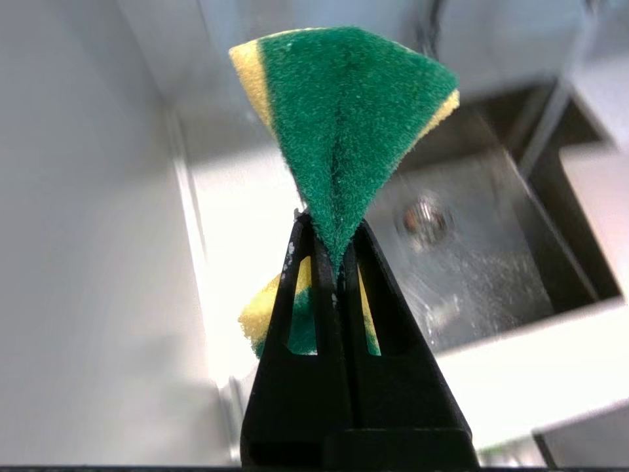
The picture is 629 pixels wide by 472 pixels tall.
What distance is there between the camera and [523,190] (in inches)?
36.71

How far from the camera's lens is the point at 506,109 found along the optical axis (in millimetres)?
802

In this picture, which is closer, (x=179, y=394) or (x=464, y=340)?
(x=179, y=394)

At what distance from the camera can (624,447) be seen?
886 mm

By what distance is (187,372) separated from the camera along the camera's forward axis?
1.450 ft

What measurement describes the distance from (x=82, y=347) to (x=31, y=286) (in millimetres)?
57

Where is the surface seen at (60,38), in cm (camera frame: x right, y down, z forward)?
(-21.8, -16.9, 35.3)

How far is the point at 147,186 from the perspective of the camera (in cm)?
48.6

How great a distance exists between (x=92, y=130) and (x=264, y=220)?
12.63 inches

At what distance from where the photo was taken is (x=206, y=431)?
45.0 centimetres

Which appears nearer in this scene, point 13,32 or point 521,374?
point 13,32

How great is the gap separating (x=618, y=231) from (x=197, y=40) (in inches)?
26.63

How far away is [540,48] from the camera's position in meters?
0.788

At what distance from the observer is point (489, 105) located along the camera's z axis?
776 millimetres

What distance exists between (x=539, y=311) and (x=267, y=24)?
2.300ft

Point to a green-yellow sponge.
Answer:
(344, 124)

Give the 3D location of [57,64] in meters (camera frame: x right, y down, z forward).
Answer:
(-0.210, -0.140, 0.336)

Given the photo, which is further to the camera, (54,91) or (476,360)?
(476,360)
